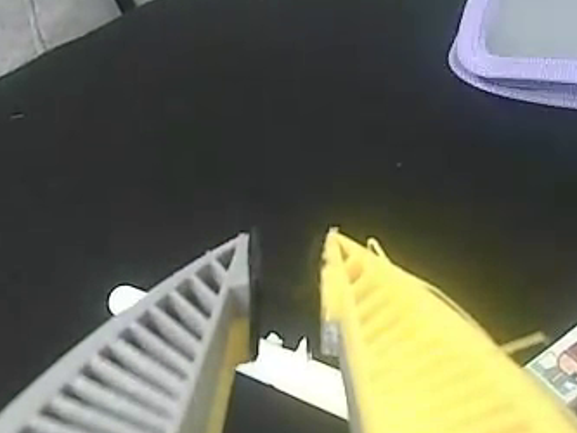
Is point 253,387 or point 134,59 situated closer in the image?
point 253,387

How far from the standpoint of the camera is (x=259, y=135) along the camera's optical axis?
37.2 cm

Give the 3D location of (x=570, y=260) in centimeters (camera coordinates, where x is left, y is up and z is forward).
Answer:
(-9.8, -1.5, 27.2)

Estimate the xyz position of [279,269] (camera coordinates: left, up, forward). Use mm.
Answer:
(3, -20, 306)

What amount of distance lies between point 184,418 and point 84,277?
0.806 ft

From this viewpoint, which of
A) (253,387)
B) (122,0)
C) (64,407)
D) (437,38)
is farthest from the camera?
(122,0)

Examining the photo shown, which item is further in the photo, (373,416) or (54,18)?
(54,18)

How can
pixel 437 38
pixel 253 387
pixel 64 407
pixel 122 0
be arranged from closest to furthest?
pixel 64 407 < pixel 253 387 < pixel 437 38 < pixel 122 0

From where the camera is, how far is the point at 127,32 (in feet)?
1.46

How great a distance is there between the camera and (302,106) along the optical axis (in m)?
0.38

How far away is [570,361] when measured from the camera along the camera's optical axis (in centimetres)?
22.3

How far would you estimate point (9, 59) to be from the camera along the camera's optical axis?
0.52 meters

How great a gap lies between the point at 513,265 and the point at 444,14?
17.3cm

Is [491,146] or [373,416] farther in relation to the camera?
[491,146]

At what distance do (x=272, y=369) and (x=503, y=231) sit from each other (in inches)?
3.84

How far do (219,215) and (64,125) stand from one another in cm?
12.0

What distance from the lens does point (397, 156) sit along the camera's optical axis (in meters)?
0.34

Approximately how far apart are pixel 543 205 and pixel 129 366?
0.22m

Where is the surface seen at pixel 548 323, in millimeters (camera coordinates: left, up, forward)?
(-84, -35, 256)

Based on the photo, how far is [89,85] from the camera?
16.65 inches

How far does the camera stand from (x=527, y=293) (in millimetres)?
267

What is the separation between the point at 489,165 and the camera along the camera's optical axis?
31.6 centimetres
